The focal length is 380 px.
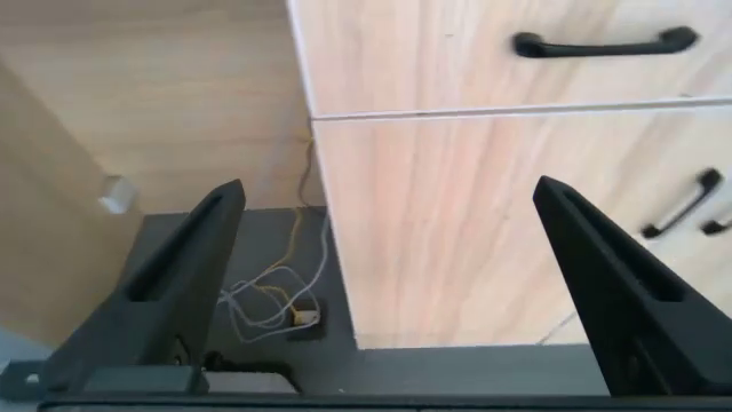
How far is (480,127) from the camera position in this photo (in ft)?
1.259

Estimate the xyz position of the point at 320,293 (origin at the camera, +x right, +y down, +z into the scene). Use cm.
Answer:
(-13.5, 25.5, 113.4)

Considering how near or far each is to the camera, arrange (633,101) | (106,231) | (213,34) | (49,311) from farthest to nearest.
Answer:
1. (106,231)
2. (49,311)
3. (213,34)
4. (633,101)

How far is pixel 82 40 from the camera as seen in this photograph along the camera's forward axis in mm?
789

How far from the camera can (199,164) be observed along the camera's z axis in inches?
43.71

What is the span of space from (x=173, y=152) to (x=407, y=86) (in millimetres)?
948

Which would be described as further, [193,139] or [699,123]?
[193,139]

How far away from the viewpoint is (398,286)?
721 mm

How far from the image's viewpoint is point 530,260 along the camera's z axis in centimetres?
68.3

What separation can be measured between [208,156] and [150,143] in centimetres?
15.4

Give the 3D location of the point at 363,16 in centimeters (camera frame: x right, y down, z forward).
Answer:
(-0.2, -14.0, 27.1)

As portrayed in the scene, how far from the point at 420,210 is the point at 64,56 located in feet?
2.846

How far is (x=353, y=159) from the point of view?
412 millimetres

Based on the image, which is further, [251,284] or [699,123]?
[251,284]

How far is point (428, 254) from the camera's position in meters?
0.637

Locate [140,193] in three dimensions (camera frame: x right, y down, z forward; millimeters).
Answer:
(-735, -50, 1216)

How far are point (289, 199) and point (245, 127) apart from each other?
32.9 centimetres

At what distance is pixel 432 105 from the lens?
352 millimetres

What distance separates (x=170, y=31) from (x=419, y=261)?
698mm

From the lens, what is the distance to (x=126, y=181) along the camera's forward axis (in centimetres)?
116.1

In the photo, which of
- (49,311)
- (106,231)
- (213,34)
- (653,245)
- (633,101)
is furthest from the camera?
(106,231)

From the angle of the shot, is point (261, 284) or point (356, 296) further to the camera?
point (261, 284)

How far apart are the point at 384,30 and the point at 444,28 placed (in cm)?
4.6
